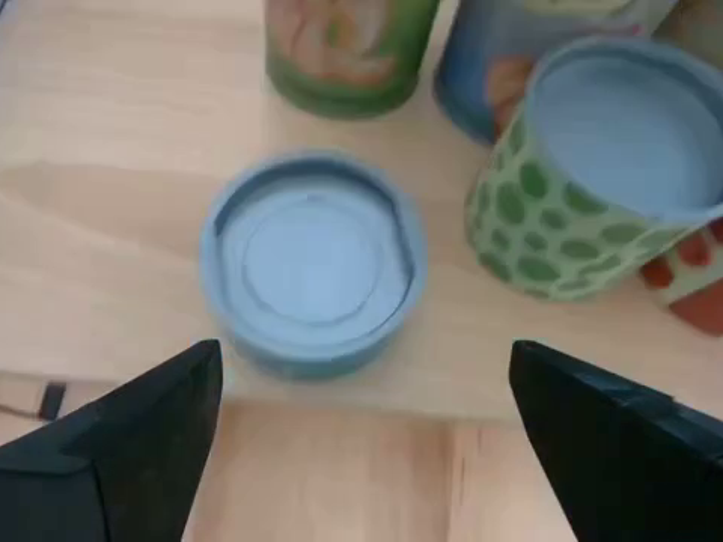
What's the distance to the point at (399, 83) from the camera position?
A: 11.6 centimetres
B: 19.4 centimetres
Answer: B: 19.4 centimetres
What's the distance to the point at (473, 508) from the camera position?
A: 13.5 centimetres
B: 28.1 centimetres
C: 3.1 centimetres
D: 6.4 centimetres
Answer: B: 28.1 centimetres
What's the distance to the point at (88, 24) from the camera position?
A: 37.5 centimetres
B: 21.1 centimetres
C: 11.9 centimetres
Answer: B: 21.1 centimetres
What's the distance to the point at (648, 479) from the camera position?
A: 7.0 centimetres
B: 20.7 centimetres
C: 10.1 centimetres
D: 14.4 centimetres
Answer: A: 7.0 centimetres
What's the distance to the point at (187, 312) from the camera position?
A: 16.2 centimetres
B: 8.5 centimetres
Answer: A: 16.2 centimetres
